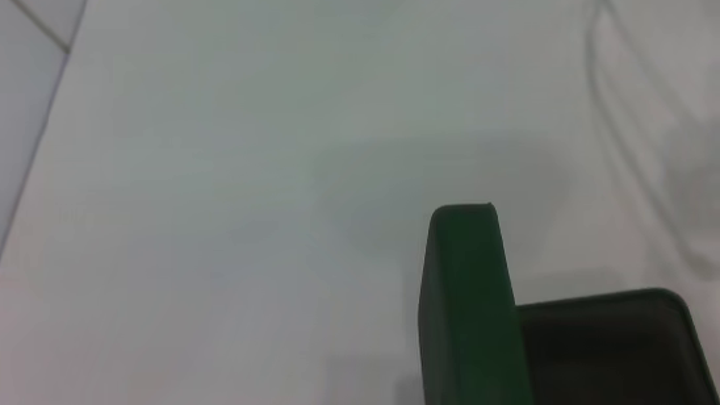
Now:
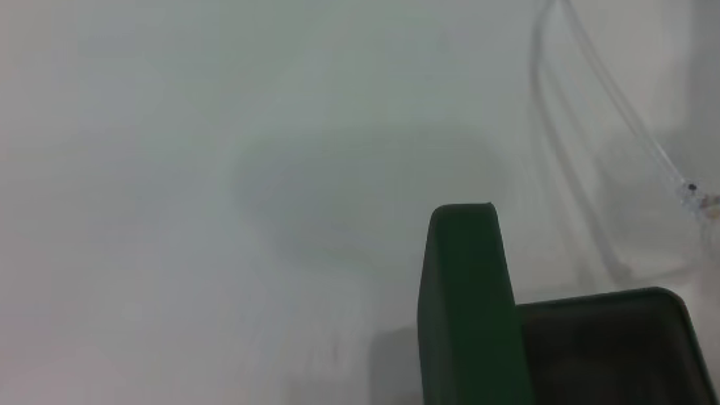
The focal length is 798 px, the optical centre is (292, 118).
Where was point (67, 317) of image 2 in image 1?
[190, 355]
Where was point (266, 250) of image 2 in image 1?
[359, 274]
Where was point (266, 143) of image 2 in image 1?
[345, 176]
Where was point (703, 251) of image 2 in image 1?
out of view
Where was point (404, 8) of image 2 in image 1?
[456, 32]
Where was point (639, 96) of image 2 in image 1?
[691, 89]
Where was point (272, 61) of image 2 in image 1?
[340, 97]
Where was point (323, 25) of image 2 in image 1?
[383, 58]
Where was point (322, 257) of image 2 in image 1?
[412, 275]
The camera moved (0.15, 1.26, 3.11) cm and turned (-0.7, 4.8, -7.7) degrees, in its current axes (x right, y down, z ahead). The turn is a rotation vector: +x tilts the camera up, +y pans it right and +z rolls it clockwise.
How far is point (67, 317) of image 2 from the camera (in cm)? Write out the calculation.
In image 1: (190, 355)
Lens distortion: small
Without the rotation = (190, 355) rotated by (0.7, -4.8, 7.7) degrees = (91, 328)
Shift in x = 91 − 67 = 24 px
Pixels from centre = 91 − 292 = -201 px
Depth = (focal length × move right − pixels from centre × move ahead) / shift = (798 × 0.15 − (-201) × 3.11) / 24 = (119.7 − (-625.11)) / 24 = 744.81 / 24 = 31.0 cm
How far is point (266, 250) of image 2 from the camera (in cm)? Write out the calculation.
In image 1: (359, 274)
Lens distortion: small
Without the rotation = (359, 274) rotated by (0.7, -4.8, 7.7) degrees = (271, 267)
Shift in y = 267 − 250 = 17 px
Pixels from centre = 267 − 118 = 149 px
Depth = (focal length × move down − pixels from centre × move ahead) / shift = (798 × 1.26 − 149 × 3.11) / 17 = (1005.48 − 463.39) / 17 = 542.09 / 17 = 31.9 cm
